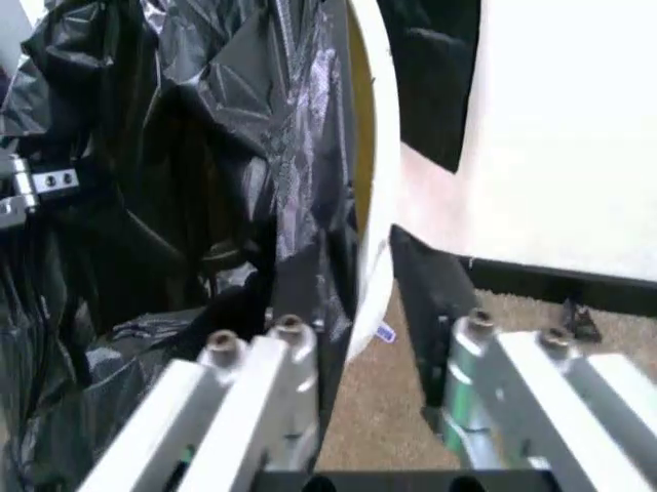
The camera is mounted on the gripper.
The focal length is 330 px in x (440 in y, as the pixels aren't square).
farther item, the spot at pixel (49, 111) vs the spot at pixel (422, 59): the spot at pixel (422, 59)
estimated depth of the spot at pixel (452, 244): 21 inches
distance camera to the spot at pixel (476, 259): 21 inches
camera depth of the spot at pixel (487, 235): 20 inches
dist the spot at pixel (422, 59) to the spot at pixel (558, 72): 6 inches
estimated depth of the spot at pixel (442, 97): 15 inches
